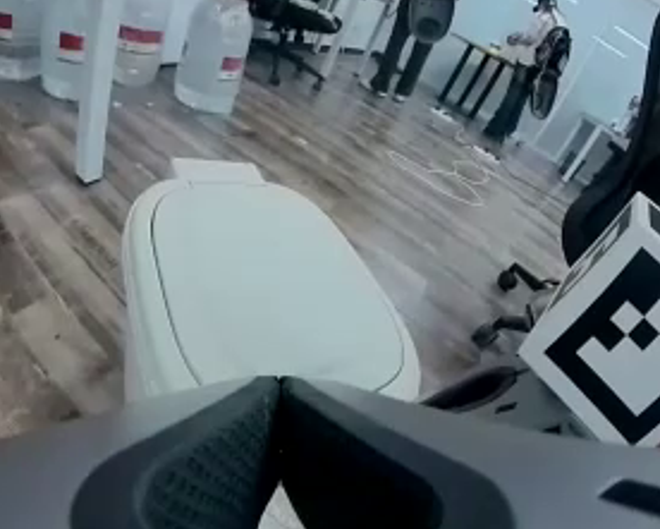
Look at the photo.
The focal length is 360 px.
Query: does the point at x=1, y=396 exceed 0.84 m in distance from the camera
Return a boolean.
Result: false
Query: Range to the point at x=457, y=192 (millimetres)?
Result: Approximately 2048 mm.
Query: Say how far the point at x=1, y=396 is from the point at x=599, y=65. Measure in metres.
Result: I'd say 6.350 m.
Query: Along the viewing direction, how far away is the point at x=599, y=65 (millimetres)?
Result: Roughly 4110 mm from the viewpoint.
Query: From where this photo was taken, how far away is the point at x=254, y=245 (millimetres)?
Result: The point at x=254, y=245 sits about 331 mm away.
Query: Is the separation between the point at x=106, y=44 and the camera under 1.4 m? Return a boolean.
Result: true
